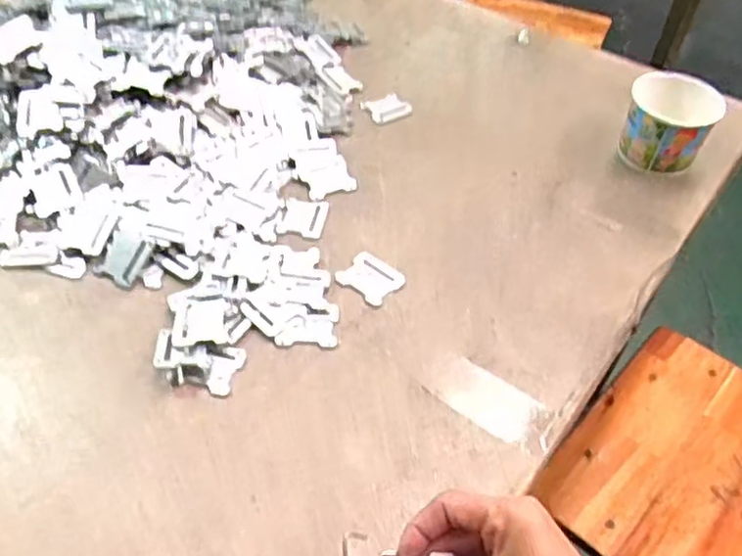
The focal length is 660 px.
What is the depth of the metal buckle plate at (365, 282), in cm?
60.5
